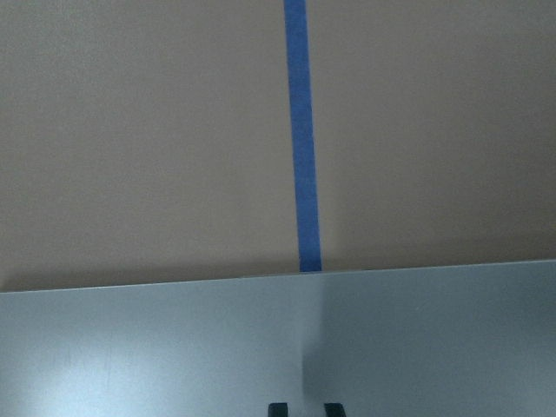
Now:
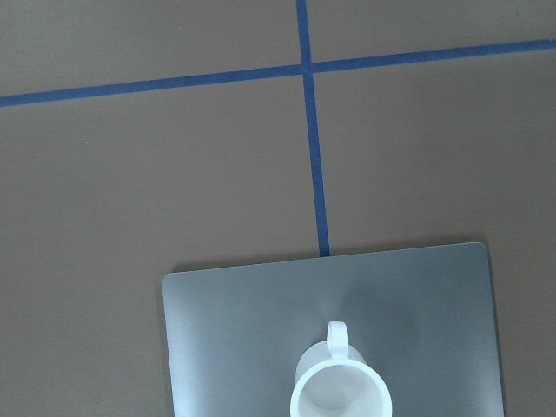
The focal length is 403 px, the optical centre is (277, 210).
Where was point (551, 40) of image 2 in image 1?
out of view
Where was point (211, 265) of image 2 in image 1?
[77, 279]
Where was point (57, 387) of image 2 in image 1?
out of view
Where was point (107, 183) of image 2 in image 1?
out of view
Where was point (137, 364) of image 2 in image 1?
out of view
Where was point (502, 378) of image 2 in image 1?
out of view
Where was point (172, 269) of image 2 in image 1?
[3, 285]
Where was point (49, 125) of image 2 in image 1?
out of view
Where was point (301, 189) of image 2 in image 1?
[263, 129]
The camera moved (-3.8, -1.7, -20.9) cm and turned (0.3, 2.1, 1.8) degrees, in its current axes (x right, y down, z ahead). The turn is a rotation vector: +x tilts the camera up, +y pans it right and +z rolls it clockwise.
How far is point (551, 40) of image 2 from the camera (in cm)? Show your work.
Same point in image 1: out of view, so can't triangulate
Depth ≈ 39.4 cm
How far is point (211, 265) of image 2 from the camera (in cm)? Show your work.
Same point in image 1: (77, 279)
Lens distortion: small
With the camera's turn undone = (77, 279) rotated by (-0.3, -2.1, -1.8) degrees = (60, 289)
Shift in x = 60 − 211 = -151 px
Pixels from centre = 60 − 277 = -217 px
Depth = (focal length × move right − pixels from centre × move ahead) ÷ shift = (403 × (-3.8) − (-217) × (-20.9)) ÷ (-151) = (-1531.4 − 4535.3) ÷ (-151) = -6066.7 ÷ (-151) = 40.2 cm
